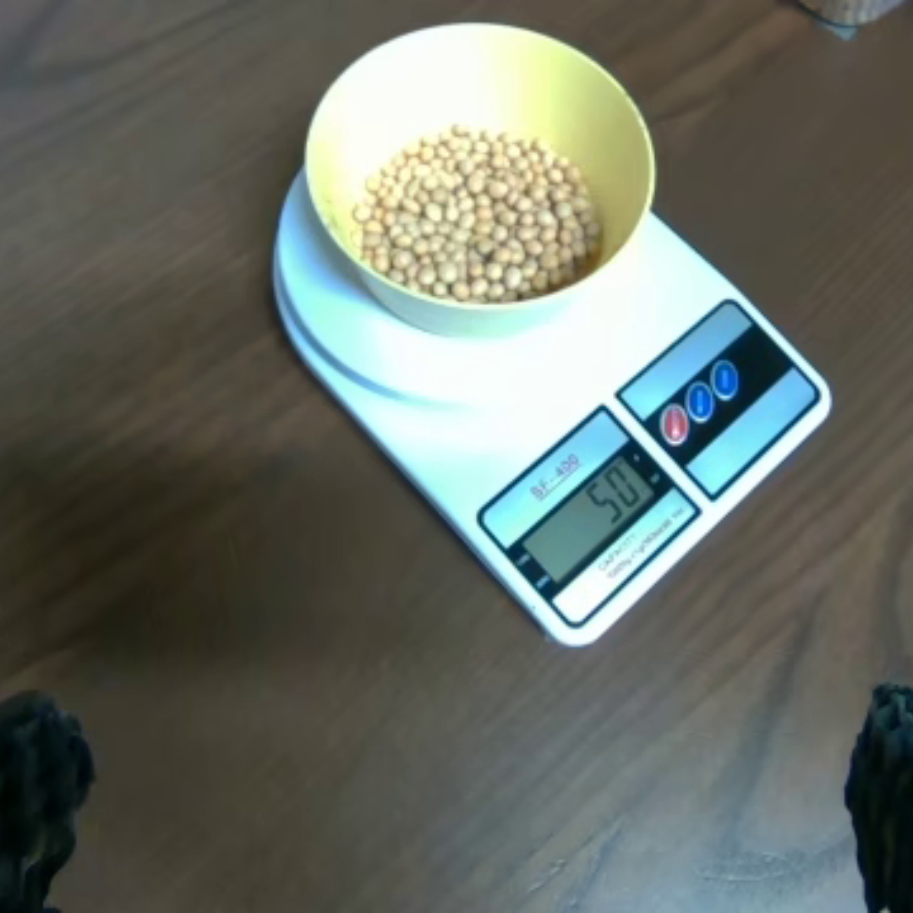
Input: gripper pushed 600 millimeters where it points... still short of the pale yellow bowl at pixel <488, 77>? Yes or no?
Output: no
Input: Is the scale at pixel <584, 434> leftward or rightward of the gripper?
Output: Right, I think.
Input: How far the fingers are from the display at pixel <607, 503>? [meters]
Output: Distance is 0.216 meters.
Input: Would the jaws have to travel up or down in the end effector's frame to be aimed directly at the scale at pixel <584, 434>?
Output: You'd move down.
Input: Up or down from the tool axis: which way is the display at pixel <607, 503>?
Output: It's down.
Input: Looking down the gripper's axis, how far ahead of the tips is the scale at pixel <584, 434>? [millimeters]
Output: I'd say 212 millimeters.
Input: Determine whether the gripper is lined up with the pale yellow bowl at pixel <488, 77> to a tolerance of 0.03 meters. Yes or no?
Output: no
